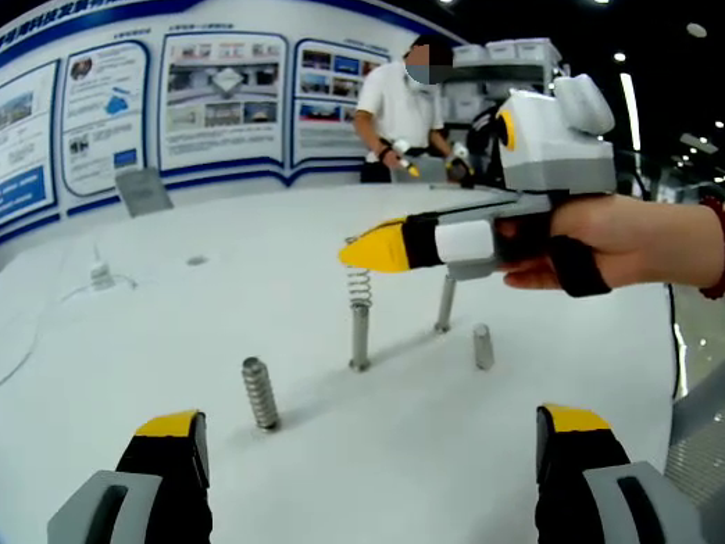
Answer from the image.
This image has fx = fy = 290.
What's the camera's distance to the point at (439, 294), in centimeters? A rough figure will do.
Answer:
Its depth is about 35 cm.
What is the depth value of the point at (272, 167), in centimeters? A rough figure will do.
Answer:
The depth is 210 cm.
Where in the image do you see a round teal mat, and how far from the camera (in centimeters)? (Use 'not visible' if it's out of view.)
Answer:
not visible
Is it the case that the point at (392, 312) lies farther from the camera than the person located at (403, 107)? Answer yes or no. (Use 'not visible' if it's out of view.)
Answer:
No.
